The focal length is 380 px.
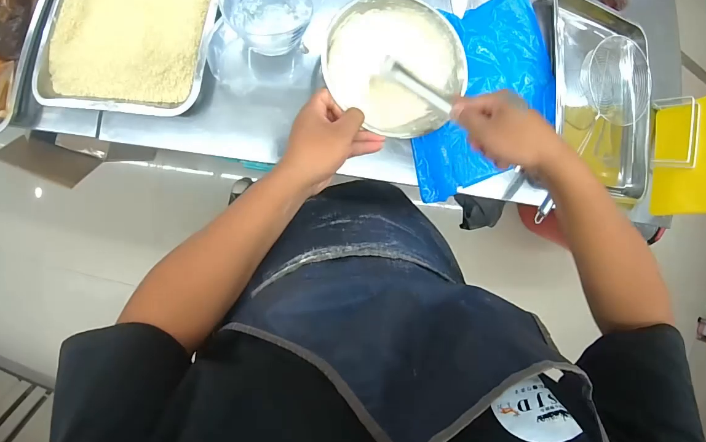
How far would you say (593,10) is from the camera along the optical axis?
23.77 inches

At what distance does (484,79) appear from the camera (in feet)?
1.76

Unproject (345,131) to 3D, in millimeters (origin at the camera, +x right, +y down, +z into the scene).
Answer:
(-9, -99, 411)

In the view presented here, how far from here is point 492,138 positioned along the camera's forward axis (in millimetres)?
358

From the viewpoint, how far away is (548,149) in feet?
1.05

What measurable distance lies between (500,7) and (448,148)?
26.7 cm

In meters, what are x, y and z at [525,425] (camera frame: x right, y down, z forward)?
(0.105, 0.130, 0.193)

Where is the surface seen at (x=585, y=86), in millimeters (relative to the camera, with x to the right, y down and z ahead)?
(447, -252, 592)

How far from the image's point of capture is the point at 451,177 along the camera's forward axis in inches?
21.58

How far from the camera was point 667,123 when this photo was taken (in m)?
0.60

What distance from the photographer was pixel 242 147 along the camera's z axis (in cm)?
52.9

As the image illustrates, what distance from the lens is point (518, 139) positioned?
0.34 meters

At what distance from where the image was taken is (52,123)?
453 mm
